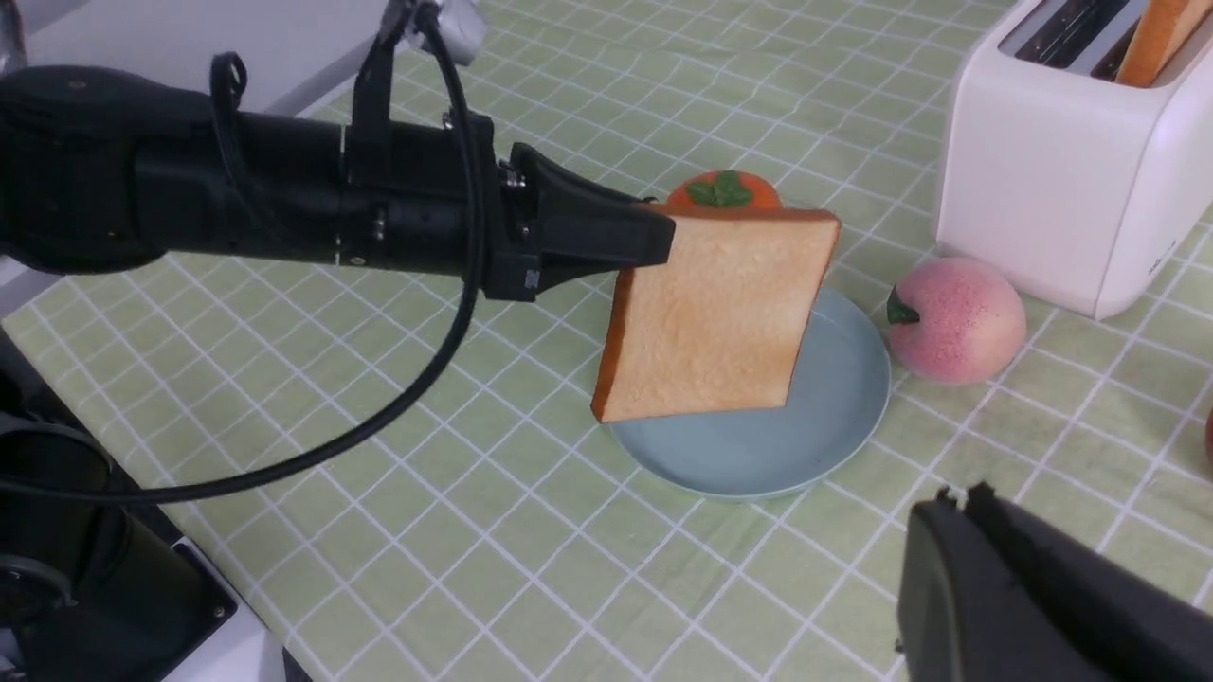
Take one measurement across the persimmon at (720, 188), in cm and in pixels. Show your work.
True span ≈ 7.2 cm
Opposite edges: (677, 187), (775, 190)
Apparent span = √((775 - 677)² + (190 - 187)²) = 98 px
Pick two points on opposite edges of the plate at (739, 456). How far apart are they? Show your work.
True span ≈ 16.9 cm
Opposite edges: (668, 482), (883, 344)
Apparent span = √((883 - 668)² + (482 - 344)²) = 255 px
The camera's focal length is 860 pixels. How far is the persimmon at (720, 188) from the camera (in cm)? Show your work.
Depth = focal length · true span / apparent span = 860 · 7.2 / 98 = 63.2 cm
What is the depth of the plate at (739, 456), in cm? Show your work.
Depth = focal length · true span / apparent span = 860 · 16.9 / 255 = 57.0 cm
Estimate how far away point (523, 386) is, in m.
0.631
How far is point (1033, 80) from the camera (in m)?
0.471
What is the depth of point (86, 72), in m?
0.336
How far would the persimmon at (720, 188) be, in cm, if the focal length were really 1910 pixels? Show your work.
Depth = focal length · true span / apparent span = 1910 · 7.2 / 98 = 140.3 cm
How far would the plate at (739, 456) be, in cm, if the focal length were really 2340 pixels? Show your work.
Depth = focal length · true span / apparent span = 2340 · 16.9 / 255 = 155.1 cm
